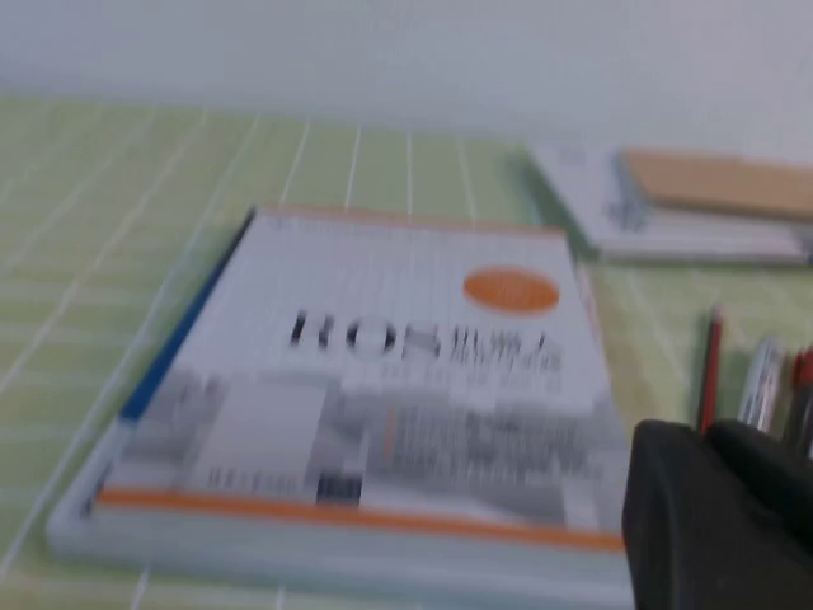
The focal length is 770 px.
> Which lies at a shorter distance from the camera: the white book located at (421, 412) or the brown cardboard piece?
The white book
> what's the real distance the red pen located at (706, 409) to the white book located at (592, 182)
~27.0 centimetres
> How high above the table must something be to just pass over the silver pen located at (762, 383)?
~1.5 centimetres
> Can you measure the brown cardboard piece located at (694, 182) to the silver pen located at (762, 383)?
~24.4 centimetres
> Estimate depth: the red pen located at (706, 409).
~37.7 centimetres
